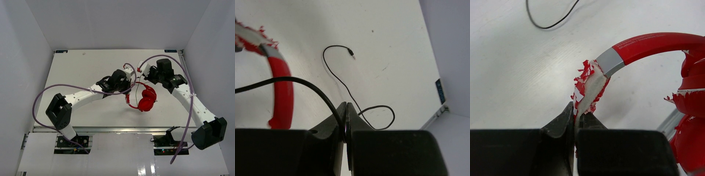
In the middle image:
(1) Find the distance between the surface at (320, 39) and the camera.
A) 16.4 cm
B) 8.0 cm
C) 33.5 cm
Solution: C
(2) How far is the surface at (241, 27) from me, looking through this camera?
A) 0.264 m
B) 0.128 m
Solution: B
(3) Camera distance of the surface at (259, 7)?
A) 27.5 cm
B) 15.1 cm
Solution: A
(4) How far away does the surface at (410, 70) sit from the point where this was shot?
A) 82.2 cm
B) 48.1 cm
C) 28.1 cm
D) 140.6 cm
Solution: B
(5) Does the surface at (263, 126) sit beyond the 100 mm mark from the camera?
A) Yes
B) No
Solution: A
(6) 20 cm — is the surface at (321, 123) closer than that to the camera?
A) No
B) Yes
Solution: B
